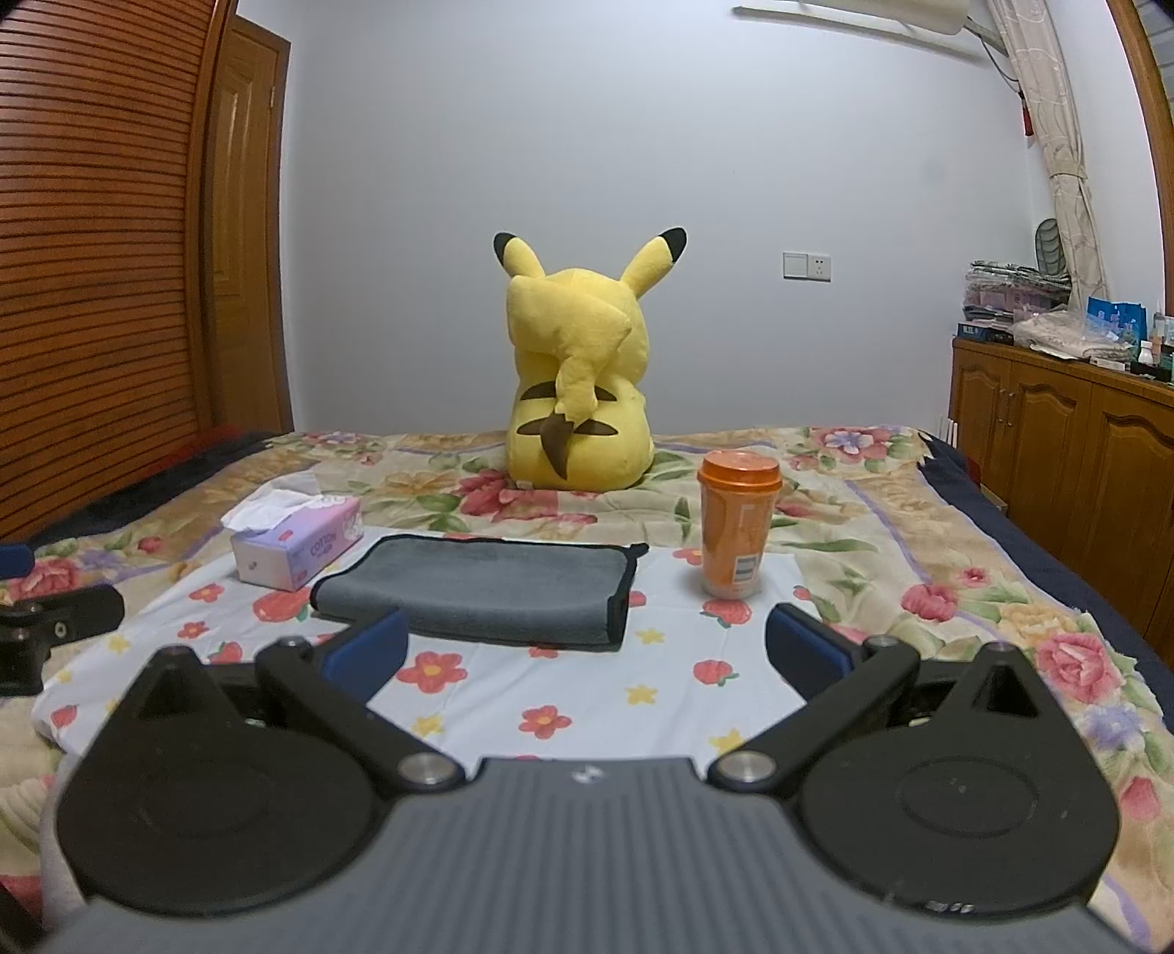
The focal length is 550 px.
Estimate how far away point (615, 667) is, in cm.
41.7
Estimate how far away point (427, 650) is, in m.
0.434
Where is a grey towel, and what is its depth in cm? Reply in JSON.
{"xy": [495, 591], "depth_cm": 51.2}
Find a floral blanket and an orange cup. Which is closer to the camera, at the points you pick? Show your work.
Floral blanket: at (886, 558), depth ≈ 60.8 cm
Orange cup: at (739, 481), depth ≈ 47.5 cm
Depths: 47.5 < 60.8
Closer: orange cup
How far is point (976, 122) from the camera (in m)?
1.304
